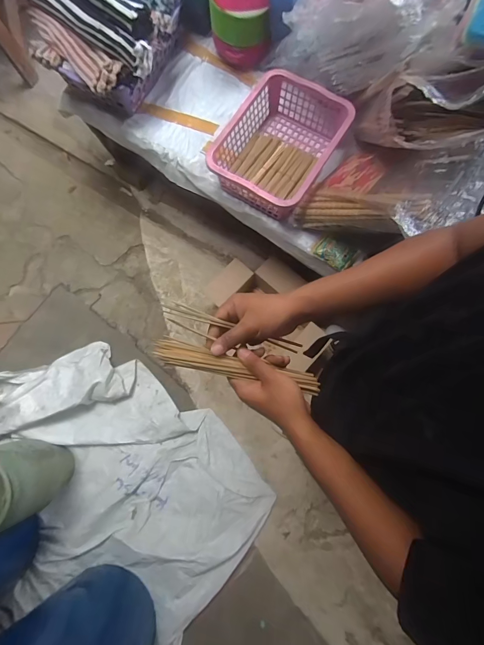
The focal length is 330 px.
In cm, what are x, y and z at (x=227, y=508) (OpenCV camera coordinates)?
(-5.2, 67.2, 120.1)

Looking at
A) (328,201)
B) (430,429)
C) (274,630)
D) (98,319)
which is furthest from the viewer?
(98,319)

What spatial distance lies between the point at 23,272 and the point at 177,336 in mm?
744

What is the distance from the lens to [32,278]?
1463 millimetres

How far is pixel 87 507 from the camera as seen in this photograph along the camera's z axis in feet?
3.934

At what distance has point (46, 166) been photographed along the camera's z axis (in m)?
1.602

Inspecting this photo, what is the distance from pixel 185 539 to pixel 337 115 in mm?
1484

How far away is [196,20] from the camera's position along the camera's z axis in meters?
1.107

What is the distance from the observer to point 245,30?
1.021 metres

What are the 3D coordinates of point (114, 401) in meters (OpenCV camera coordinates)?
(-0.498, 0.307, 1.300)

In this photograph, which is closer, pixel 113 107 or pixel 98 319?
pixel 113 107

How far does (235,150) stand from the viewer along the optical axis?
1.056 m

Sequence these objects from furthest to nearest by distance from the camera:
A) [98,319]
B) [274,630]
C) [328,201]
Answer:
[98,319]
[274,630]
[328,201]

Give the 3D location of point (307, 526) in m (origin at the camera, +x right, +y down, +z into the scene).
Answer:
(0.234, 0.730, 1.196)

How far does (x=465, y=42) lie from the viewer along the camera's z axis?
2.312 ft

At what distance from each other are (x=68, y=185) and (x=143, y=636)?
6.009ft

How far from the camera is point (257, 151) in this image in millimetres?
1065

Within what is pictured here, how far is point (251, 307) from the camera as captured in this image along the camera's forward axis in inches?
17.45

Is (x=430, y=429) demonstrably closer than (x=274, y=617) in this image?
Yes

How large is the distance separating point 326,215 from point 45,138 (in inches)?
58.99

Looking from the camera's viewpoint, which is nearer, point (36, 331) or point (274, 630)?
point (274, 630)

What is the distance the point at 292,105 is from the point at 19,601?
193.1cm

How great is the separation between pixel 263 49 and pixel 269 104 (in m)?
0.169
